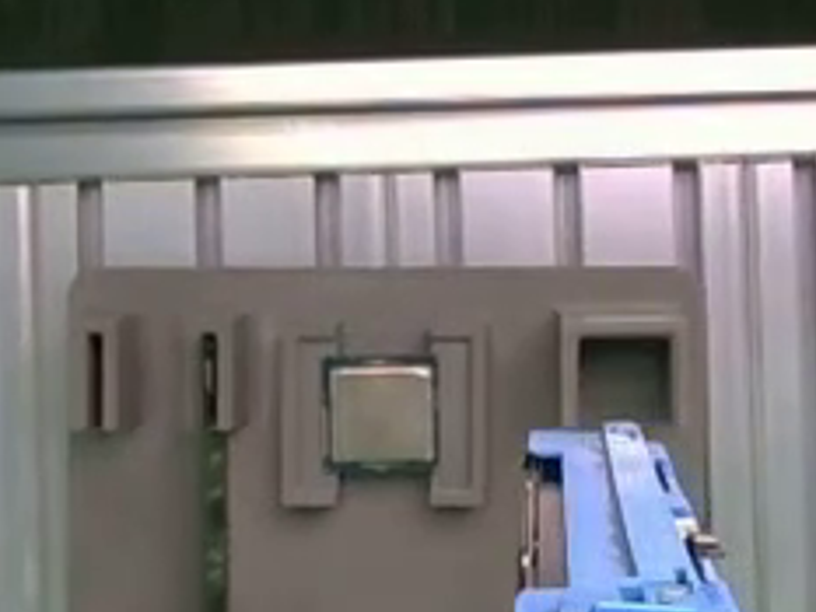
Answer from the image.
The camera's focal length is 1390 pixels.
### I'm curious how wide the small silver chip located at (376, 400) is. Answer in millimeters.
The real width of the small silver chip located at (376, 400) is roughly 33 millimeters.

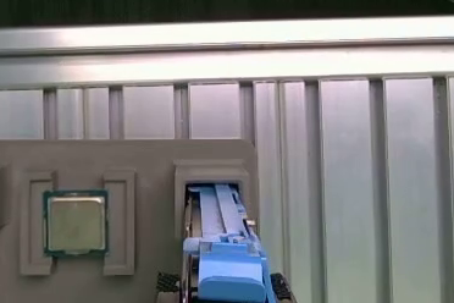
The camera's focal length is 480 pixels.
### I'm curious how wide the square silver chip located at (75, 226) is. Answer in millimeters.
The real width of the square silver chip located at (75, 226) is roughly 34 millimeters.

